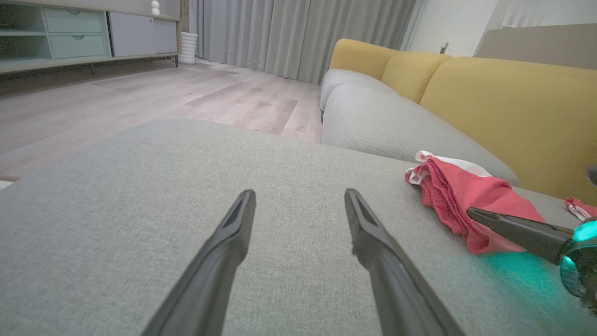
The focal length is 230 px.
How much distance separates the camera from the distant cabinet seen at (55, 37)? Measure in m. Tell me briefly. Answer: I'd say 1.30 metres.
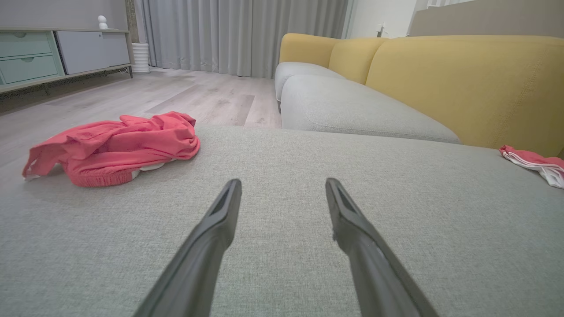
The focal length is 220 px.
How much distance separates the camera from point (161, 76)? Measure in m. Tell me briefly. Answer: I'd say 2.76 metres.
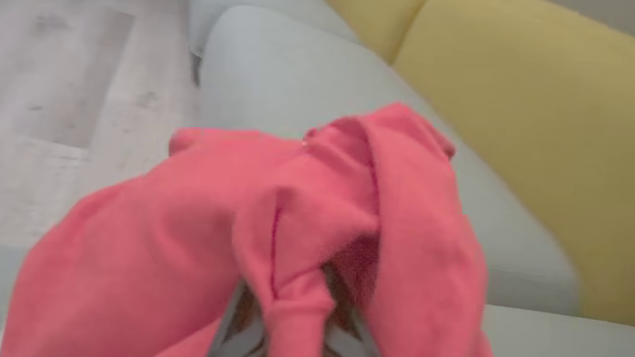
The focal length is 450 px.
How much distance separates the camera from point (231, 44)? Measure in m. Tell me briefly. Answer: I'd say 1.14 metres.
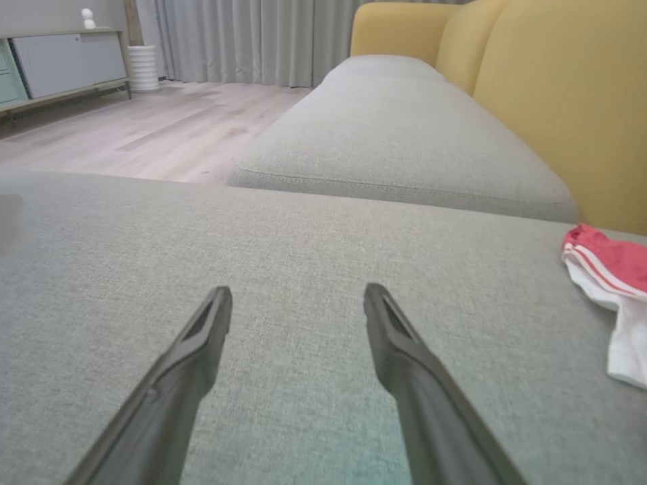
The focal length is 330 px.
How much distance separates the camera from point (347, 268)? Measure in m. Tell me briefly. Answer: I'd say 0.23 metres.
